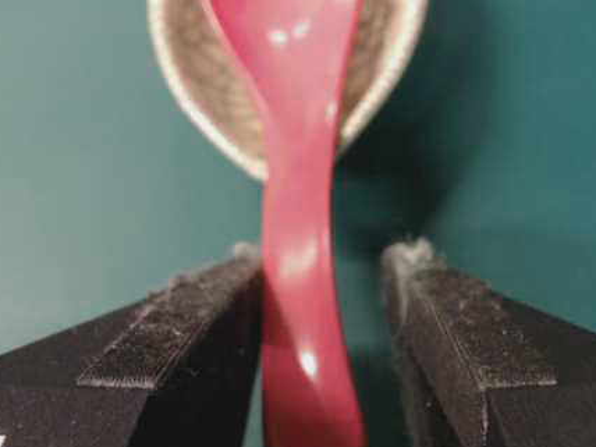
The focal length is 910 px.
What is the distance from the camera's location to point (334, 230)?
203 millimetres

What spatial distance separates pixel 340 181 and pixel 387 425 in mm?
59

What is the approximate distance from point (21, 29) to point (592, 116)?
0.153 meters

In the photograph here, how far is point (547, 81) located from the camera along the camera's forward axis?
0.214 metres

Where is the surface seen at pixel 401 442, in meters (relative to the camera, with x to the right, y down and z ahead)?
(0.020, 0.043, 0.176)

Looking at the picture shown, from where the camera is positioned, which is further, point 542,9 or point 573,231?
point 542,9

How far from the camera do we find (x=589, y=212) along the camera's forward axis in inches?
7.64

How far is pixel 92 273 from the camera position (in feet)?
0.682

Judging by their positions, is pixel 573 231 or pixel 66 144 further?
pixel 66 144

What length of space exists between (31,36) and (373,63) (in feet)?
0.344

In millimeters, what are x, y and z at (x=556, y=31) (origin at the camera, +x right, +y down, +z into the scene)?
(64, -47, 221)

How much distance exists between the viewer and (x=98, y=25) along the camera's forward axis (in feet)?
0.810

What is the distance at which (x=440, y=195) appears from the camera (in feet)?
0.665

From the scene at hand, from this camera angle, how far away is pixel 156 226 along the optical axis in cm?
21.2

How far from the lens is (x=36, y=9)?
25.4 centimetres

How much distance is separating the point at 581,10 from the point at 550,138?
40 mm
